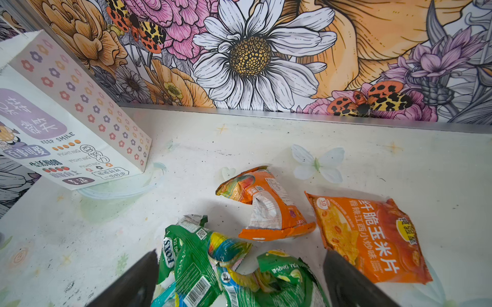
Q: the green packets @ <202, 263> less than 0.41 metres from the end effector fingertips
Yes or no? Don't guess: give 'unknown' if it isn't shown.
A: yes
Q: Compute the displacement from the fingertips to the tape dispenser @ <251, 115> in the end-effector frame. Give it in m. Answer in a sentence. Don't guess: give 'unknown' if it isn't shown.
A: unknown
